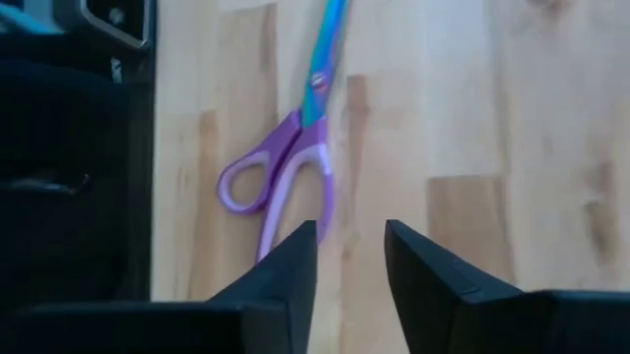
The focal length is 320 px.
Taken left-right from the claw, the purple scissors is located 0.03m to the left.
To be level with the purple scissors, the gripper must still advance 0.10m.
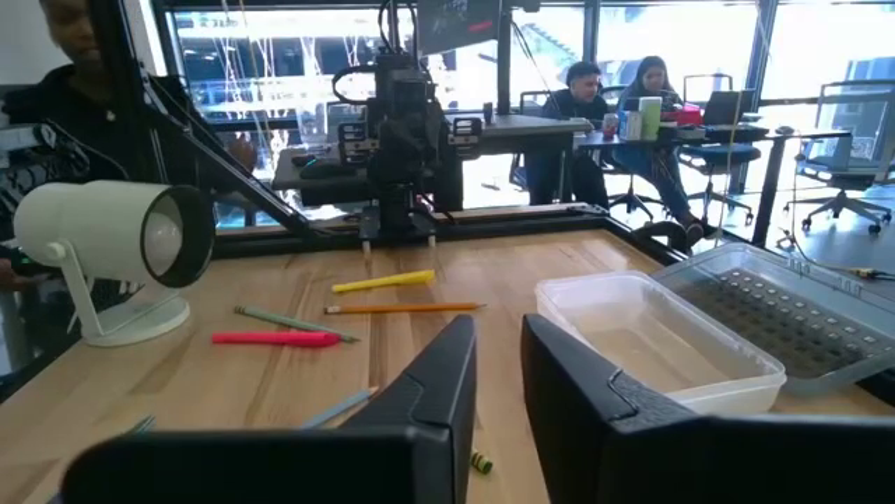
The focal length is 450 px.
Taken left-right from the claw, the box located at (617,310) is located 0.17m to the right.
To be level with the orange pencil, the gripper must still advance 0.37m.
